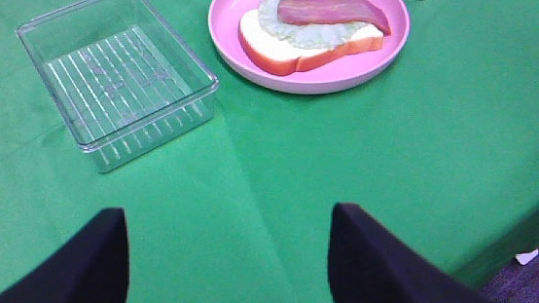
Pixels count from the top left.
Question: Depth reading at the bacon at pixel (337, 8)? Give it in cm.
Answer: about 51.8 cm

Question: Tell me whether the bacon at pixel (337, 8) sits left of the fingers.
Answer: nope

